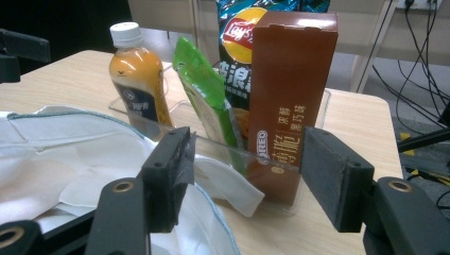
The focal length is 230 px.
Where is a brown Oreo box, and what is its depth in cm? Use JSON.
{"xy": [294, 35], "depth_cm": 14.5}
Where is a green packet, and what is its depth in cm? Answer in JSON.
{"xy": [202, 82], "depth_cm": 20.6}
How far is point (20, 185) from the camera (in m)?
0.260
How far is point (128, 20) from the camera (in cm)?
135.2
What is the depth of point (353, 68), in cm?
181.0
